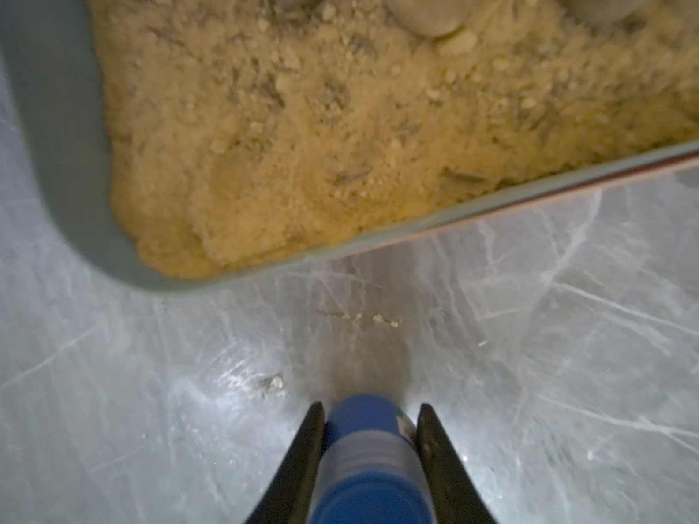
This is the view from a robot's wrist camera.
**How much distance separates the camera from the blue paint can at (369, 459)? (in centimeters)**
7.5 cm

**camera distance: point (16, 209) less than the sand tray at (69, 180)?**
no

**How far off is the blue paint can at (369, 459) from point (535, 320)? (in centimeters)**
7.3 cm

**Point (84, 77) and the floor at (581, 362): which of them is farther from the lens?**
the floor at (581, 362)

